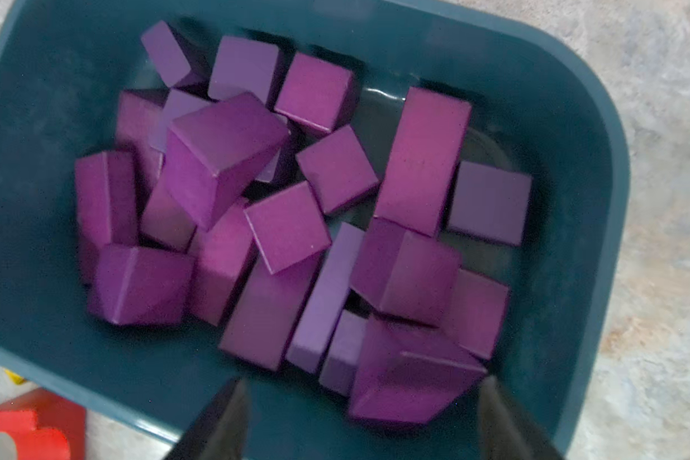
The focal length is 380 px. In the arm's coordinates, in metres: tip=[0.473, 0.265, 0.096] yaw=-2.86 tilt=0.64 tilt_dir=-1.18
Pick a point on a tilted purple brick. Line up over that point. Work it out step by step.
Tilted purple brick: at (411, 370)
Spot straight below the gripper: (382, 357)
Gap right in the image ≈ 0.010 m
Gap up in the image ≈ -0.001 m
Image right, in the arm's axes = (cos(yaw), sin(yaw)) = (cos(-2.86), sin(-2.86)) = (-0.961, -0.278)
Image up, in the arm's axes = (-sin(yaw), cos(yaw)) = (0.278, -0.961)
Move = gap right × image right + gap up × image up = 0.010 × (-0.961, -0.278) + (-0.001) × (0.278, -0.961) = (-0.010, -0.002) m
Goal = tip + move = (0.473, 0.265) + (-0.010, -0.002) = (0.463, 0.263) m
Length of the move = √((-0.010)² + (-0.002)²) = 0.010 m
Already lined up (within 0.02 m)? 0.010 < 0.02, so yes
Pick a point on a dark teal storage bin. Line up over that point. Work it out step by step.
Dark teal storage bin: at (33, 138)
Spot straight below the gripper: (382, 357)
Gap right in the image ≈ -0.144 m
Gap up in the image ≈ 0.075 m
Image right, in the arm's axes = (cos(yaw), sin(yaw)) = (cos(-2.86), sin(-2.86)) = (-0.961, -0.278)
Image up, in the arm's axes = (-sin(yaw), cos(yaw)) = (0.278, -0.961)
Move = gap right × image right + gap up × image up = -0.144 × (-0.961, -0.278) + 0.075 × (0.278, -0.961) = (0.159, -0.032) m
Goal = tip + move = (0.473, 0.265) + (0.159, -0.032) = (0.632, 0.233) m
Length of the move = √(0.159² + (-0.032)²) = 0.162 m
Already lined up (within 0.02 m)? 0.162 ≥ 0.02, so no
